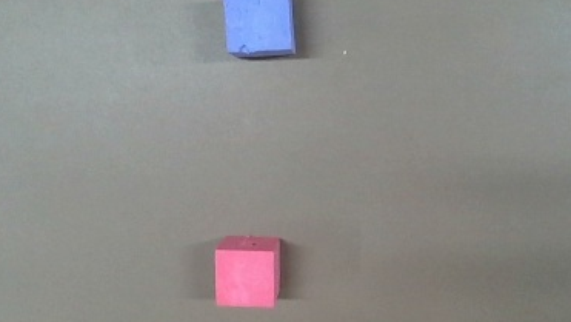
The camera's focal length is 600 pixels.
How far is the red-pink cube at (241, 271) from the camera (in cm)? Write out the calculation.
True size ≈ 6.7 cm
Endpoints: (214, 271), (280, 271)
Apparent size = 280 - 214 = 66 px
Depth = focal length · true size / apparent size = 600 · 6.7 / 66 = 60.9 cm
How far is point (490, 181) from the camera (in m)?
0.629
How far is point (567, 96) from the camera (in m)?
0.609
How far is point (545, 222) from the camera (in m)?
0.635
